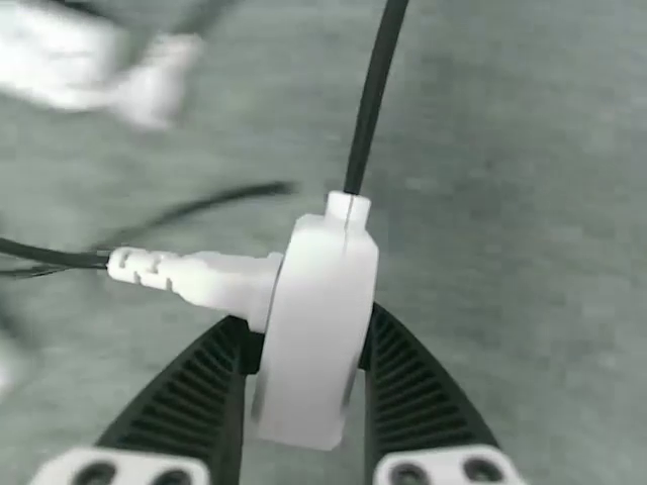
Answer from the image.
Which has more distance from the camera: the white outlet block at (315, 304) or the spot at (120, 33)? The spot at (120, 33)
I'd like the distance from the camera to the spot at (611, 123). 8.0 inches
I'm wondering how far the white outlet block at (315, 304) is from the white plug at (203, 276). 1.2 inches
